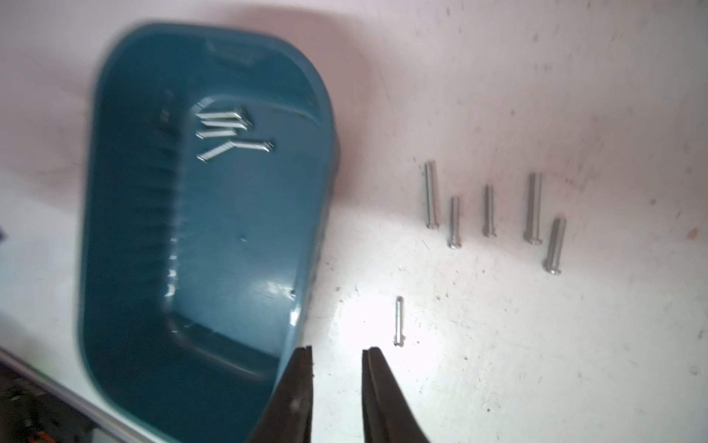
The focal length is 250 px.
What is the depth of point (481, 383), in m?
0.18
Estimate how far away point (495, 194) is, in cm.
16.9
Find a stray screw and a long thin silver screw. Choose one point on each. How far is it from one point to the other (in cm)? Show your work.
Stray screw: pixel (399, 337), depth ≈ 18.8 cm
Long thin silver screw: pixel (551, 265), depth ≈ 16.3 cm
Offset across the image ≈ 11.0 cm
Depth offset = 18.8 − 16.3 = 2.5 cm
Distance = √(offset across the image² + depth offset²) = √(11.0² + 2.5²) = 11.3 cm
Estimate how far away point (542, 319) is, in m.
0.17
